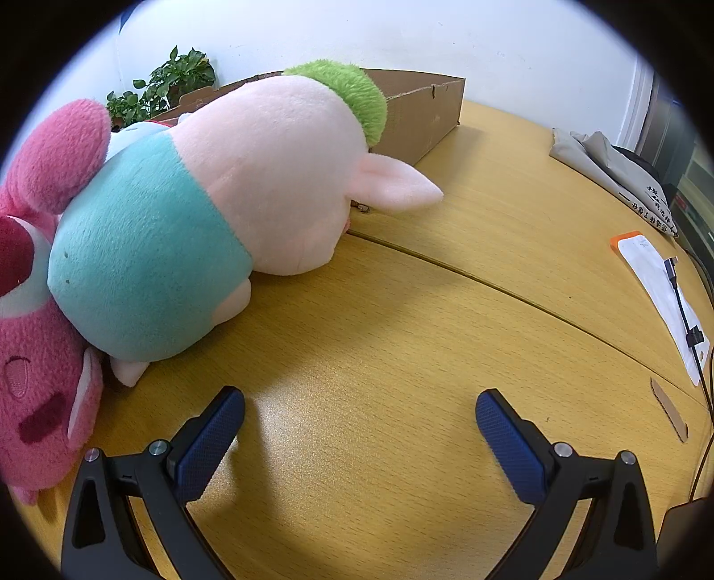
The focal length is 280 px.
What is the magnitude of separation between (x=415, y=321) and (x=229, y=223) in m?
0.099

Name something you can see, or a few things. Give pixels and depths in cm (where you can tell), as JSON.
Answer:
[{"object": "cable", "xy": [671, 274]}, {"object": "cardboard scrap", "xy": [670, 411]}, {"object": "pink plush", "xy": [40, 335]}, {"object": "cardboard box", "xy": [424, 116], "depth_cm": 20.7}, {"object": "grey folded cloth", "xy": [616, 174]}]

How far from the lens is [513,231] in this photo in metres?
0.188

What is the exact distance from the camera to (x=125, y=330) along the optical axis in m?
0.078

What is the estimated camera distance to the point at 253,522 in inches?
3.16

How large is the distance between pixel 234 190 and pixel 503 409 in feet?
0.408

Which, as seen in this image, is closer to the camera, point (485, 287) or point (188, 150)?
point (188, 150)

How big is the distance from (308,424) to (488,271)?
13.8cm

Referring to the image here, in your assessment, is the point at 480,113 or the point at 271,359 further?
the point at 480,113

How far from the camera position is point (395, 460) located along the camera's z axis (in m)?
0.099

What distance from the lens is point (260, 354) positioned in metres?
0.128

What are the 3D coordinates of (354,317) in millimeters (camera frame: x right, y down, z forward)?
(-3, 4, 141)

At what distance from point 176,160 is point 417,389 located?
135mm

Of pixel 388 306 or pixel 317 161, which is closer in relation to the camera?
pixel 317 161

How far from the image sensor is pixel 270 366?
12.4 cm

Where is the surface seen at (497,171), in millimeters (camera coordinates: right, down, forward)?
(159, -159, 260)

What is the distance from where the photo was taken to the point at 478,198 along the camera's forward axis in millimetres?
215

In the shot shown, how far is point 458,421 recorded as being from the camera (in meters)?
0.108
